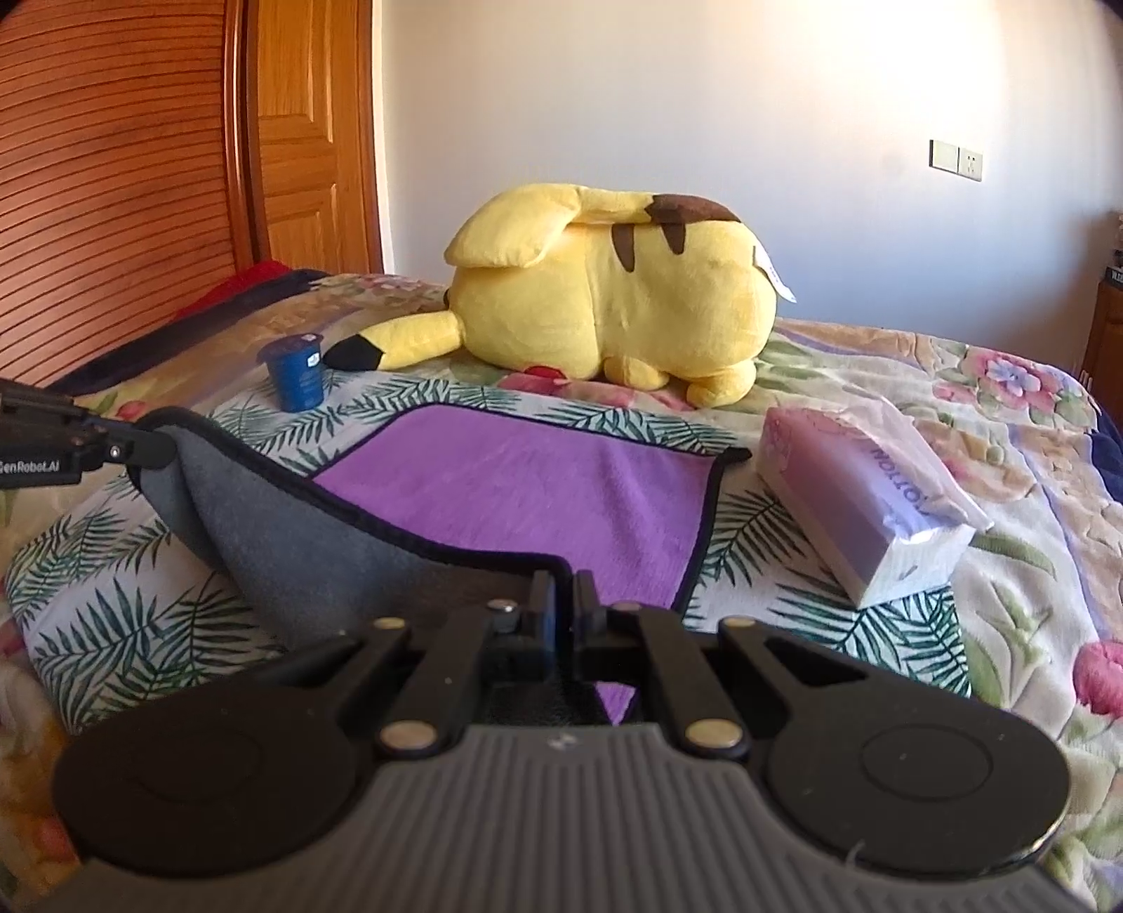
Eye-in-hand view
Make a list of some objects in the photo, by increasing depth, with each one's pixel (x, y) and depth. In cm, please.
- tissue pack: [862, 485]; 26.3 cm
- blue plastic cup: [293, 362]; 44.6 cm
- leaf print cloth: [226, 421]; 45.0 cm
- yellow plush toy: [641, 289]; 51.8 cm
- wooden door: [312, 96]; 124.6 cm

